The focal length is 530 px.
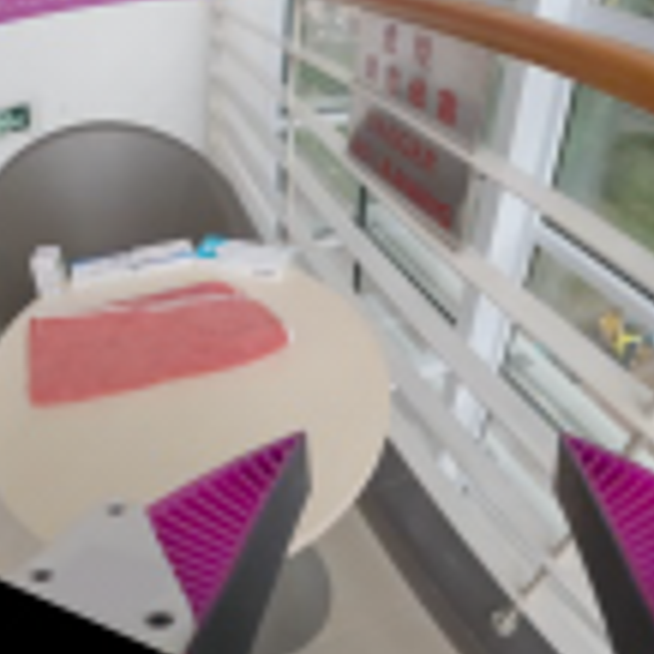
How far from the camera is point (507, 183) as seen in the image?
58.9 cm

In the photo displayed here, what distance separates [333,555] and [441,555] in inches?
11.16

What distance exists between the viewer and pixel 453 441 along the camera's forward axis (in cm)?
90.9

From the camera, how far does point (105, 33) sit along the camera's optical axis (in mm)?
2036

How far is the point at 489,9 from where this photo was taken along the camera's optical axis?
53.9cm

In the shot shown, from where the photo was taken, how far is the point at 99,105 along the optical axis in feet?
7.396

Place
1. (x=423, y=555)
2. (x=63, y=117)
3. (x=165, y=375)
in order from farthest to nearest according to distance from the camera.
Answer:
(x=63, y=117)
(x=423, y=555)
(x=165, y=375)

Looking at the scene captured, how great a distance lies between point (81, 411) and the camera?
615 millimetres

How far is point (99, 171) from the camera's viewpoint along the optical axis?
4.384 feet

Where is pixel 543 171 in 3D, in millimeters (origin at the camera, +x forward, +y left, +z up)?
(1824, -817, 590)

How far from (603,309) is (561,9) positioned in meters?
1.108

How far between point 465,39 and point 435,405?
64.6 centimetres

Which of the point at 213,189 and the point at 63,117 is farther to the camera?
the point at 63,117

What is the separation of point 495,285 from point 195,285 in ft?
1.502

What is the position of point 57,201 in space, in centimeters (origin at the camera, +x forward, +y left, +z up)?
(129.1, 77.0, 30.7)

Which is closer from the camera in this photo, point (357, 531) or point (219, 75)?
point (357, 531)

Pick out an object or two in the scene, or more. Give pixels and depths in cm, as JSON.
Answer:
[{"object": "dark chair", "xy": [69, 195], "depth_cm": 130.7}, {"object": "pink towel", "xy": [147, 351], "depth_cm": 68.3}, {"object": "small round white table", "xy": [99, 453], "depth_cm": 56.8}]

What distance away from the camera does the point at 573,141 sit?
5.594 feet
